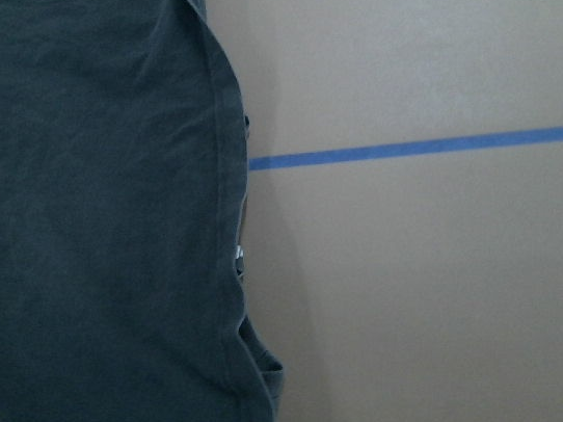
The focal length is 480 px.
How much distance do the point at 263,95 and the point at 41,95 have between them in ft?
0.61

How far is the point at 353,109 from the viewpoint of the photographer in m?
0.34

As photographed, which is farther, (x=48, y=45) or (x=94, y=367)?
(x=48, y=45)

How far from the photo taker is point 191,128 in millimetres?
351

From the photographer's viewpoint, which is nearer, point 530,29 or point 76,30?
point 530,29

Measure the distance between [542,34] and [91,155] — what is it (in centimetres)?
33.6

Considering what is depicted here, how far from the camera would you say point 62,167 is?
0.36 meters

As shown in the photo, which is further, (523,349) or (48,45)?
(48,45)

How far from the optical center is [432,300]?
0.29 metres

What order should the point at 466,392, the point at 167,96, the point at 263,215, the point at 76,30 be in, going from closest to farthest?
the point at 466,392 → the point at 263,215 → the point at 167,96 → the point at 76,30

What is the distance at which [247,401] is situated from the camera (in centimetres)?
27.7

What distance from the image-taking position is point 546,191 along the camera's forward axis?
30.4 cm

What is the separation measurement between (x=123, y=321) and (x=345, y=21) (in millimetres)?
271

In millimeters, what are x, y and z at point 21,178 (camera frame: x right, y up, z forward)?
(-201, 25, 364)

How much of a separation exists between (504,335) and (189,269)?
0.20 m

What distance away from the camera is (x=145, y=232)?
0.33 metres

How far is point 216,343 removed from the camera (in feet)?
0.96

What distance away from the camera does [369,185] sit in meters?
0.32

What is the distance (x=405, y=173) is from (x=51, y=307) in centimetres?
25.7

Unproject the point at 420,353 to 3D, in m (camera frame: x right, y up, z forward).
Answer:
(0.082, -0.084, 0.287)

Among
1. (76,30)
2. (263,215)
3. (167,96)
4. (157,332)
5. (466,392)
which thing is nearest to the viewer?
(466,392)

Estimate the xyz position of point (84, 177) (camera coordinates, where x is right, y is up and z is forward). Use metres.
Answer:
(-0.147, 0.025, 0.355)

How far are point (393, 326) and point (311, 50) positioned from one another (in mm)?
210
